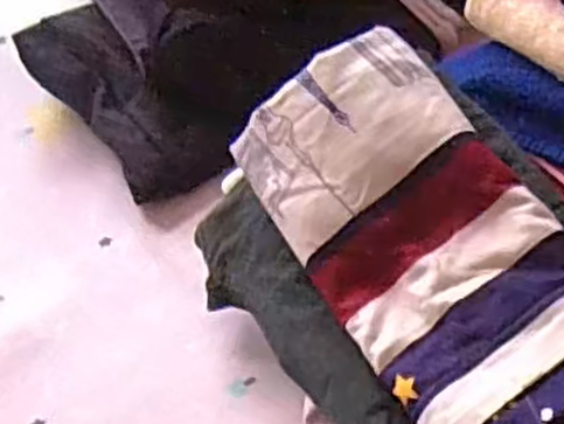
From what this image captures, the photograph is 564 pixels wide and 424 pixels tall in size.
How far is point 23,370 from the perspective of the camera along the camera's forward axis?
24.39 inches

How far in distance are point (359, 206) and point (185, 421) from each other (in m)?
0.193

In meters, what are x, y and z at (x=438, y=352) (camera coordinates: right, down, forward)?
(0.084, 0.075, 0.455)

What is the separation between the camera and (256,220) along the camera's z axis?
57.5 centimetres

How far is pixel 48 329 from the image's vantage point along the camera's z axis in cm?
64.3

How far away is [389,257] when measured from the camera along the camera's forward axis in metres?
0.491

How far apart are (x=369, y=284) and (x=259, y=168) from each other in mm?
108

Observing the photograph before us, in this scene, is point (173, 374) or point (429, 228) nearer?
point (429, 228)

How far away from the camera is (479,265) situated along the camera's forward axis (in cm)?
47.0

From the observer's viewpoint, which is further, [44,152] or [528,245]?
[44,152]

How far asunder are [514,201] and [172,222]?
11.95 inches

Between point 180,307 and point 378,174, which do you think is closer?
point 378,174

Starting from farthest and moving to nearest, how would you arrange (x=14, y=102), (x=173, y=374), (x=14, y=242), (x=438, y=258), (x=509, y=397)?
(x=14, y=102), (x=14, y=242), (x=173, y=374), (x=438, y=258), (x=509, y=397)

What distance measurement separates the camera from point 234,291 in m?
0.586

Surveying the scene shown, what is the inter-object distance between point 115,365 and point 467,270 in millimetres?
272

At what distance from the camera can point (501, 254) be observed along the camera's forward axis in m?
0.468

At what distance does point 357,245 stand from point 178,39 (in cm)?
30.6

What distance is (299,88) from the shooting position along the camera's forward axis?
0.538 metres

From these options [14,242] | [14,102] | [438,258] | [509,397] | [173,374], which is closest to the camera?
[509,397]

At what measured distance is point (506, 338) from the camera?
446 mm

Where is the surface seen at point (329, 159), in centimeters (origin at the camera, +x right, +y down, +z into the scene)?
(2.9, -3.2, 51.2)

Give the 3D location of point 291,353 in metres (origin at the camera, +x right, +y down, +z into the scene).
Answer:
(0.006, 0.086, 0.520)

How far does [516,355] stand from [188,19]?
0.418 m
